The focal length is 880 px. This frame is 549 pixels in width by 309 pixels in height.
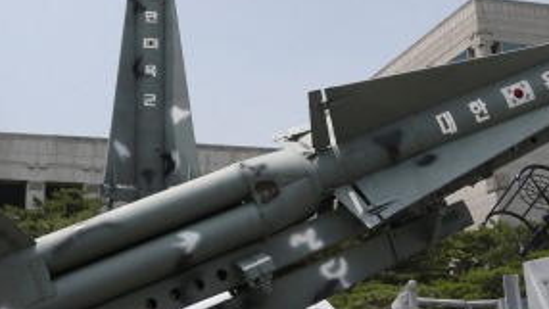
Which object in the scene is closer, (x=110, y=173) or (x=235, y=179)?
(x=235, y=179)

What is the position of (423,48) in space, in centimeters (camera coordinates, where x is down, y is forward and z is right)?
(-517, 4366, 724)

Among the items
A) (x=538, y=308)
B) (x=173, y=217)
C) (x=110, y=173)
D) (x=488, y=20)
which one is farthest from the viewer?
(x=488, y=20)

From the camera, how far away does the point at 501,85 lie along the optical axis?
9.52 m

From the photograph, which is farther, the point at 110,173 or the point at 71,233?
the point at 110,173

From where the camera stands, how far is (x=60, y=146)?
35.2 metres

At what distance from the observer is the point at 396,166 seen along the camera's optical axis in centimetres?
920

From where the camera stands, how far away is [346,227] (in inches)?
359

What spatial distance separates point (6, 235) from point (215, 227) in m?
2.00

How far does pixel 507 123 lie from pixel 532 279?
2571 millimetres

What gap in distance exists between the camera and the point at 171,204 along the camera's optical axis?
28.1 feet

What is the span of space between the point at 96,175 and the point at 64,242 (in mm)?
27226

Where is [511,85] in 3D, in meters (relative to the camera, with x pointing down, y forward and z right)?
(-0.73, 9.52, 2.50)

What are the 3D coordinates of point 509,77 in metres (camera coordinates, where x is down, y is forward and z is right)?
(-0.82, 9.56, 2.49)

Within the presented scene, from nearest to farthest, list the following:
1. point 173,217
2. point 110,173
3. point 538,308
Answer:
1. point 538,308
2. point 173,217
3. point 110,173

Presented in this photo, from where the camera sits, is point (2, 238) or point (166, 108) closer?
point (2, 238)

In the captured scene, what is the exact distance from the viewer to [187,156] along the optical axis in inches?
454

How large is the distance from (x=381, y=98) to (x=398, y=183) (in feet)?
2.89

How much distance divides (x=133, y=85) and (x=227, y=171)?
3415 millimetres

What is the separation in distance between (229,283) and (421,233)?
2129 mm

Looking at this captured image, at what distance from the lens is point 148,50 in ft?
38.9

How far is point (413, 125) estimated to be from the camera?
9.23 metres

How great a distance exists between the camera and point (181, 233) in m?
8.55
